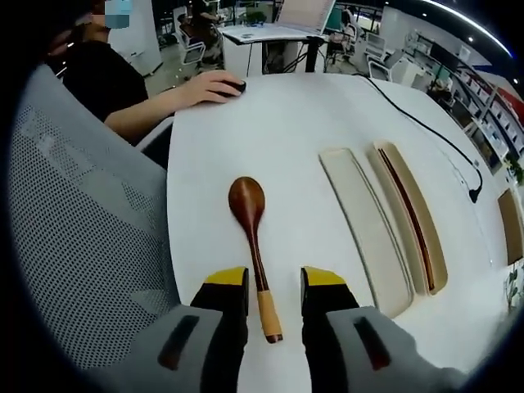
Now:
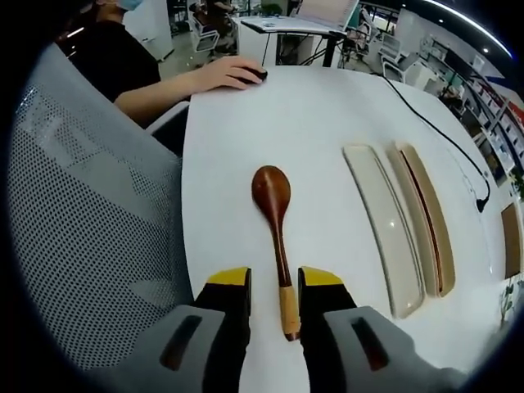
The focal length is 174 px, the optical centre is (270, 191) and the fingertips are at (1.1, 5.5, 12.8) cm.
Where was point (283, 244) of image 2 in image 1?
[259, 250]
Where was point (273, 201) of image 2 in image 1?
[248, 210]
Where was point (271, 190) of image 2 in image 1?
[247, 200]
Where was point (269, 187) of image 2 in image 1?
[245, 197]
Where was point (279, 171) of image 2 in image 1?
[254, 181]
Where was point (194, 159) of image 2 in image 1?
[179, 172]
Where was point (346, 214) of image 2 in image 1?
[322, 218]
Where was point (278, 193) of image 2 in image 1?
[253, 202]
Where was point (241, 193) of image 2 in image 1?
[219, 203]
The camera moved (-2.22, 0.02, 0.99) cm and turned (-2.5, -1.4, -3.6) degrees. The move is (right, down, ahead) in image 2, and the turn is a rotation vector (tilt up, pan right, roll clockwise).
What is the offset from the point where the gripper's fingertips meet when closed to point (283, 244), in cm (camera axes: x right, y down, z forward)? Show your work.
Same point in image 1: (259, 250)
Lens distortion: small
Corrected for the turn = (259, 250) rotated by (2.5, 1.4, 3.6) degrees = (260, 241)
Disparity in x = 260 - 283 = -23 px
Pixels from centre = 260 - 270 = -10 px
Depth = (focal length * move right - pixels from centre * move ahead) / disparity = (174 * (-2.22) - (-10) * 0.99) / (-23) = (-386.28 - (-9.9)) / (-23) = -376.38 / (-23) = 16.4 cm
Right of the camera ≈ 1.3 cm
Down from the camera ≈ 5.2 cm
Offset = (right, down, depth) - fingertips = (1.3, 5.2, 16.4) - (1.1, 5.5, 12.8) = (0.2, -0.3, 3.6) cm
Between the fingers? no
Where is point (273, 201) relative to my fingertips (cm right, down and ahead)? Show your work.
Same point in image 1: (248, 210)
Lens distortion: small
Corrected for the turn = (248, 210) rotated by (2.5, 1.4, 3.6) degrees = (251, 201)
Disparity in x = 251 - 273 = -22 px
Pixels from centre = 251 - 270 = -19 px
Depth = (focal length * move right - pixels from centre * move ahead) / disparity = (174 * (-2.22) - (-19) * 0.99) / (-22) = (-386.28 - (-18.81)) / (-22) = -367.47 / (-22) = 16.7 cm
Right of the camera = (x - centre x) * depth / focal length = (273 - 270) * 16.7 / 174 = 0.3 cm
Down from the camera = (y - centre y) * depth / focal length = (201 - 191) * 16.7 / 174 = 1.0 cm
Offset = (right, down, depth) - fingertips = (0.3, 1.0, 16.7) - (1.1, 5.5, 12.8) = (-0.8, -4.5, 3.9) cm
Between the fingers? no
